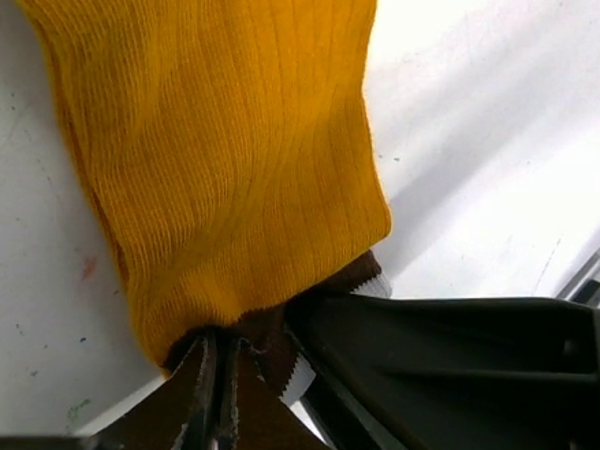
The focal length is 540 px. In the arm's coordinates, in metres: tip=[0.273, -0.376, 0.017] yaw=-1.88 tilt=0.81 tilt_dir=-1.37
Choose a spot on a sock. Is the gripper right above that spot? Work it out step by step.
Sock: at (205, 70)
Spot straight below the gripper: (210, 337)
Gap right in the picture ~ -0.004 m
Gap up in the picture ~ 0.073 m
Picture right, in the arm's axes = (cos(yaw), sin(yaw)) = (cos(-1.88), sin(-1.88)) = (-0.304, -0.953)
Picture up, in the arm's axes = (-sin(yaw), cos(yaw)) = (0.953, -0.304)
Move = gap right * picture right + gap up * picture up = -0.004 * (-0.304, -0.953) + 0.073 * (0.953, -0.304) = (0.071, -0.018) m
New position = tip + move = (0.273, -0.376) + (0.071, -0.018) = (0.344, -0.394) m
Distance to move = sqrt(0.071**2 + (-0.018)**2) = 0.073 m
Lined up (within 0.02 m)? 0.073 >= 0.02, so no
